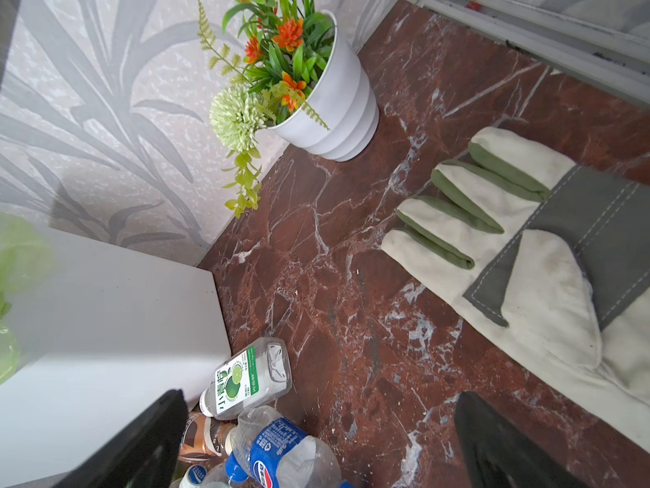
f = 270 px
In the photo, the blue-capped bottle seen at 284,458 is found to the left of the gripper.
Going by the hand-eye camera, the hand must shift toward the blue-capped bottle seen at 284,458 down.
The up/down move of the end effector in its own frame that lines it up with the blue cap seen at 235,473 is 27.3 cm down.
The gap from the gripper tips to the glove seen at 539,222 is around 21.5 cm.
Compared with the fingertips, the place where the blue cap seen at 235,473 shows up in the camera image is lower.
